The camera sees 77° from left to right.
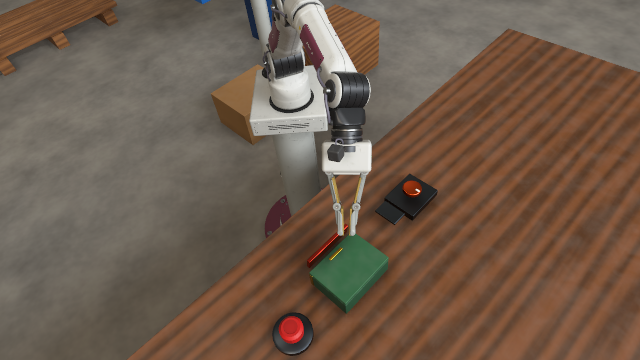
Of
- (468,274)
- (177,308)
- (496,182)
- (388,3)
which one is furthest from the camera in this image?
(388,3)

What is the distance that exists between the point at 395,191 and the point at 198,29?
122.13 inches

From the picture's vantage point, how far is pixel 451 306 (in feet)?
3.175

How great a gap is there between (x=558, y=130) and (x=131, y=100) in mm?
2821

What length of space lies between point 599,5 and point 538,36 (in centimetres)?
72.5

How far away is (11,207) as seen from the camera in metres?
2.458

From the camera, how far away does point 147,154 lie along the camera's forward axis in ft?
8.710

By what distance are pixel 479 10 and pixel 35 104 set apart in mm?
3651

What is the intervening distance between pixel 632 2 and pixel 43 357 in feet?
15.377

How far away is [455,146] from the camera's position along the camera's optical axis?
1293mm

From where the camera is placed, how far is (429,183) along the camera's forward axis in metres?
1.207

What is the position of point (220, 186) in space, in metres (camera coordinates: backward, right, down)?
(-2.428, -0.596, 0.039)

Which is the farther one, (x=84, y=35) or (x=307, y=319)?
(x=84, y=35)

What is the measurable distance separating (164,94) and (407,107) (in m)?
1.796

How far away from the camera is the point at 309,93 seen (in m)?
1.468

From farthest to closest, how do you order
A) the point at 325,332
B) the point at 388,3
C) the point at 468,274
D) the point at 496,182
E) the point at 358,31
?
the point at 388,3, the point at 358,31, the point at 496,182, the point at 468,274, the point at 325,332

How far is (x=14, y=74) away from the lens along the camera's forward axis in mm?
3401

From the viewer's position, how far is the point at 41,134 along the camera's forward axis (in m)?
2.873

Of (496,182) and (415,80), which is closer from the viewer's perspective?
(496,182)

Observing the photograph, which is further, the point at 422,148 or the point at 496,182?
the point at 422,148

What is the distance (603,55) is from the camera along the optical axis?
2.919 metres

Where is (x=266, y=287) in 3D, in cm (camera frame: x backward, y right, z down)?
(-103.8, -13.7, 27.5)

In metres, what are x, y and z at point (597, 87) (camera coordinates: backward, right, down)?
(-1.414, 0.967, -0.322)
